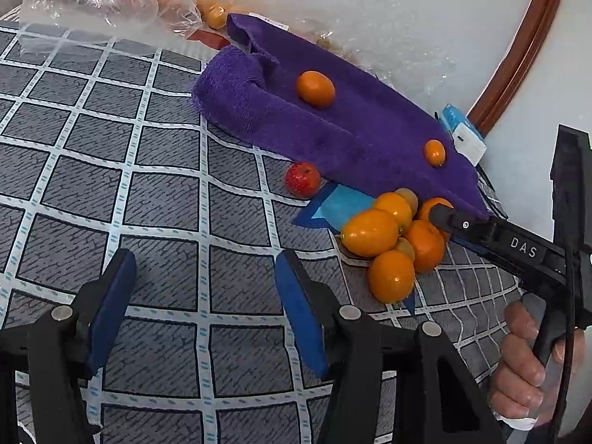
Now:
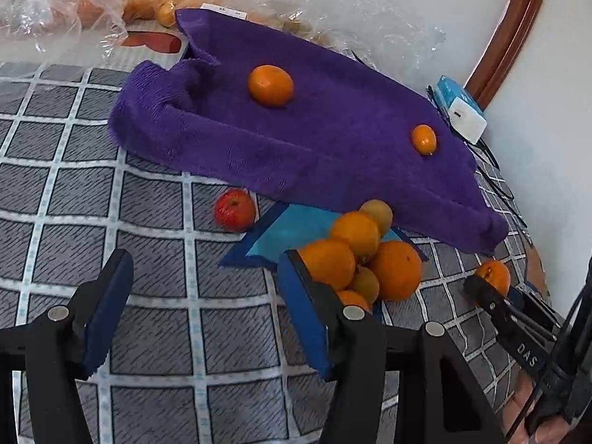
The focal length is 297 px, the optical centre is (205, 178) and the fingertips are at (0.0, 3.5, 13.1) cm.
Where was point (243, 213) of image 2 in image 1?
[313, 181]
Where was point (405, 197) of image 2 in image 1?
[426, 193]
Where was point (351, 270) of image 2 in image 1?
[396, 235]
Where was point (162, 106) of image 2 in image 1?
[249, 84]
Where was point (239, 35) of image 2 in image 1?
[284, 44]
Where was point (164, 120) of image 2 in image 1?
[250, 95]
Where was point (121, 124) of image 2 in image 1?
[206, 95]
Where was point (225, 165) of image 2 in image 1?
[293, 143]
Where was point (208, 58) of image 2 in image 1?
[269, 56]
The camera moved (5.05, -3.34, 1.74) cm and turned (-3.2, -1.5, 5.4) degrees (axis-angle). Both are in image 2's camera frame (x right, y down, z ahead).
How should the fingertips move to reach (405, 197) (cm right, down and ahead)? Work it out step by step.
Same point in image 1: (426, 193)
Lens distortion: too large to triangulate
Depth by eye ≈ 17.8 cm
Right of the camera ≈ 14.4 cm
Down from the camera ≈ 1.3 cm
From the fingertips = (right, down, depth) - fingertips = (14.4, 1.3, 17.8) - (0.0, 3.5, 13.1) = (14.4, -2.2, 4.7) cm
If I closed now, would that point be between the fingertips? no
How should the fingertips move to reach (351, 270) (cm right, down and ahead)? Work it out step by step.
Same point in image 1: (396, 235)
Lens distortion: large, but it mostly cancels out here
Corrected for the turn = (396, 235) rotated by (3.2, 1.5, -5.4) degrees = (409, 200)
Disparity in y = 200 - 270 = -70 px
Pixels from centre = 200 - 178 = 22 px
Depth = (focal length * move down - pixels from centre * move ahead) / disparity = (297 * (-3.34) - 22 * 1.74) / (-70) = (-991.98 - 38.28) / (-70) = -1030.26 / (-70) = 14.7 cm
Right of the camera ≈ 8.2 cm
Down from the camera ≈ 5.1 cm
From the fingertips = (right, down, depth) - fingertips = (8.2, 5.1, 14.7) - (0.0, 3.5, 13.1) = (8.2, 1.6, 1.6) cm
If I closed now, would that point be between the fingertips? no
